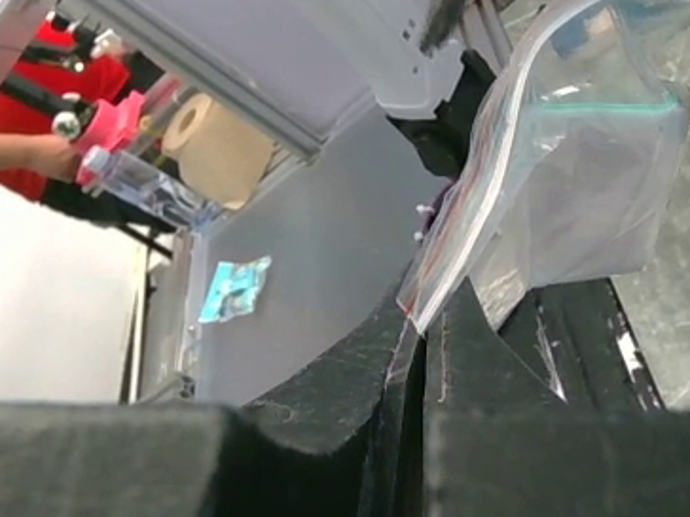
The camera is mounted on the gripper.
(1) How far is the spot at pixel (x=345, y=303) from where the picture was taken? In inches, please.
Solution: 30.7 inches
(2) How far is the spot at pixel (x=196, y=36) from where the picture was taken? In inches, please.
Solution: 34.2 inches
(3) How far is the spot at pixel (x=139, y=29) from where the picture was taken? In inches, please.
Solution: 32.5 inches
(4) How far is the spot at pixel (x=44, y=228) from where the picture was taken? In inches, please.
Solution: 106.2 inches
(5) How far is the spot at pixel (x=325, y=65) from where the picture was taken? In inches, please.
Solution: 35.6 inches
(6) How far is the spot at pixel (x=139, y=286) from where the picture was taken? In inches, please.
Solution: 109.6 inches
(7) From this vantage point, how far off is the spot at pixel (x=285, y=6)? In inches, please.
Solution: 33.1 inches
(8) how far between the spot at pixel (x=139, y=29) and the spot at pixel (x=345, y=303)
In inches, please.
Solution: 14.6 inches
